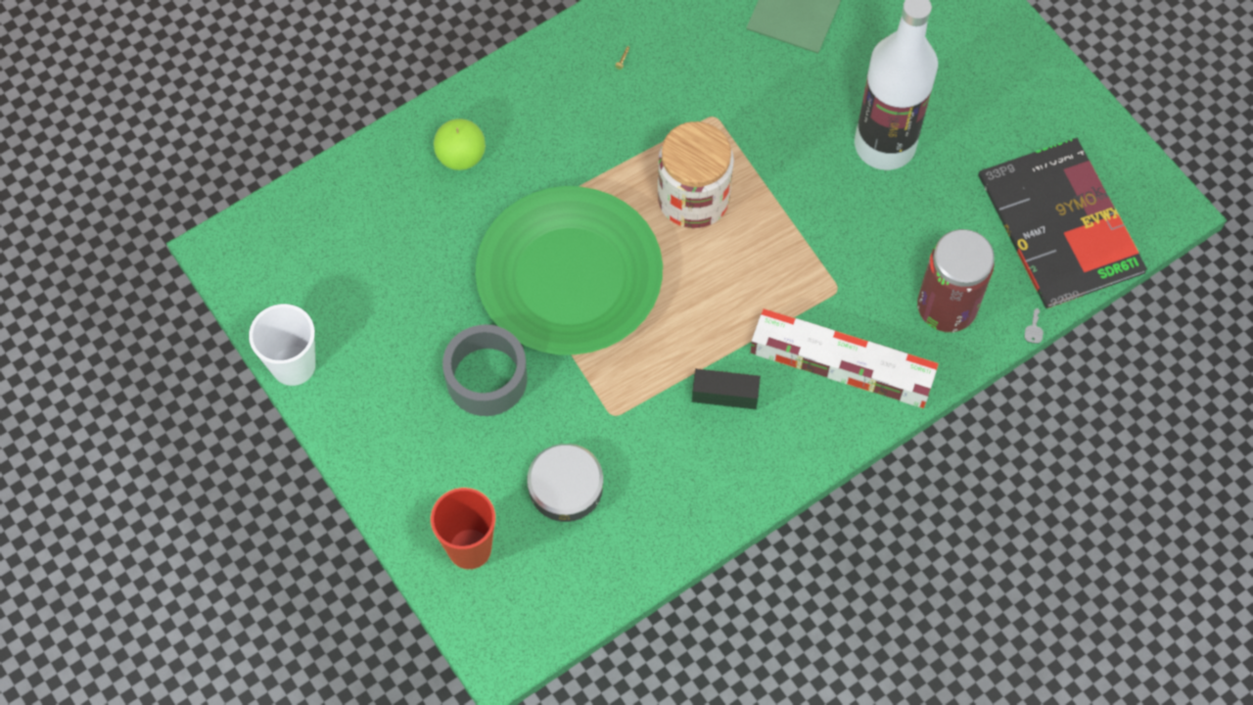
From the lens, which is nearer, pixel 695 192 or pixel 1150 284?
pixel 695 192

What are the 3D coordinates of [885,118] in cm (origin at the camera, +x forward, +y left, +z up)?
(239.9, -30.2, 27.2)

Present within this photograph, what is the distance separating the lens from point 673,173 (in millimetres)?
2371

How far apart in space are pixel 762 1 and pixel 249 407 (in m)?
1.185

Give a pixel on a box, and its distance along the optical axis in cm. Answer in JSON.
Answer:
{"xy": [843, 357], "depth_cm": 236.4}

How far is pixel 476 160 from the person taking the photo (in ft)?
8.121

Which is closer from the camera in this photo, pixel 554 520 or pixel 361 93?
pixel 554 520

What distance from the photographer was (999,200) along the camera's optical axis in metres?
2.476

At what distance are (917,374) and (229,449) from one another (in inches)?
53.07

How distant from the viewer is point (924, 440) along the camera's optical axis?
329.2 cm

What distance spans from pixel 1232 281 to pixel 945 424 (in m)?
0.554

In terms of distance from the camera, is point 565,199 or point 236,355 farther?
point 236,355

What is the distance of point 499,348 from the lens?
2.400m

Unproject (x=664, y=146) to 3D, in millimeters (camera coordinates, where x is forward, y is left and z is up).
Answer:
(2384, -44, 239)

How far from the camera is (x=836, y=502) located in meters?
3.249

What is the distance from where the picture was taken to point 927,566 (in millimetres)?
3208

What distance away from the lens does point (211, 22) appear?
360.5 centimetres

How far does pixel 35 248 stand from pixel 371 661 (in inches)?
36.31

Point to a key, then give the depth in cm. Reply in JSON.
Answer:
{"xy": [1034, 330], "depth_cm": 241.6}
